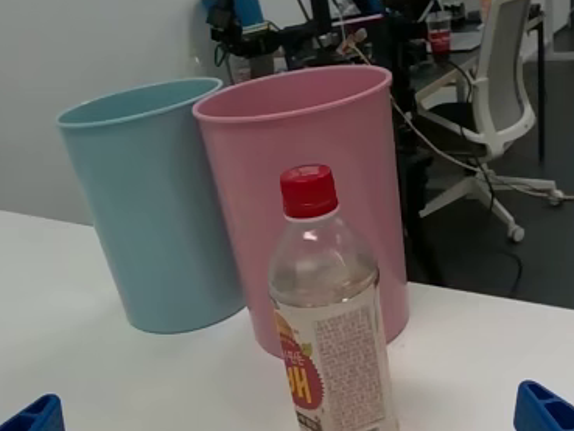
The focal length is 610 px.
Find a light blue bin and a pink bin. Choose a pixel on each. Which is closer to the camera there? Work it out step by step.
Light blue bin: pixel (148, 206), depth ≈ 55.0 cm
Pink bin: pixel (254, 198), depth ≈ 46.4 cm
Comparison: 46.4 < 55.0
Closer to the camera: pink bin
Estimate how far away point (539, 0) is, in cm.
453.3
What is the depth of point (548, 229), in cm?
239.2
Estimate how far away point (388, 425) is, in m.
0.394
